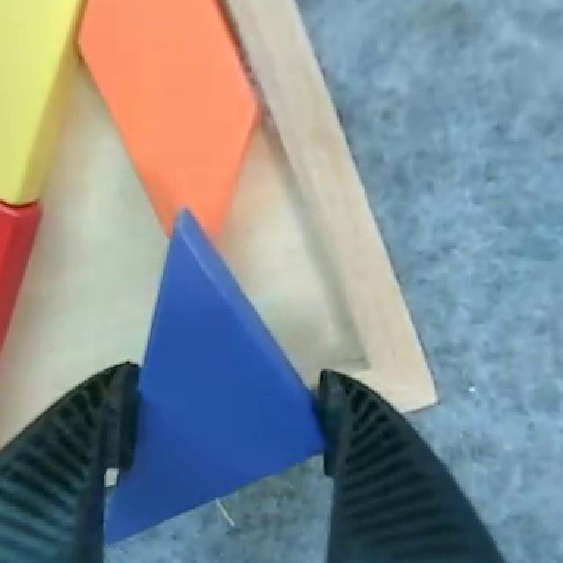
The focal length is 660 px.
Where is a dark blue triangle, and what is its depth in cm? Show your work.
Position in the image: (226, 408)
Edges: (140, 375), (315, 415)
Apparent size = √((315 - 140)² + (415 - 375)²) = 180 px
Real size ≈ 3.1 cm
Depth = focal length · real size / apparent size = 660 · 3.1 / 180 = 11.4 cm
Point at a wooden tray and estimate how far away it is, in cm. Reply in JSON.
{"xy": [304, 247], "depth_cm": 12.2}
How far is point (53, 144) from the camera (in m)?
0.129
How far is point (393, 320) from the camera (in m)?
0.118
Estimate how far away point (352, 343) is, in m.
0.123
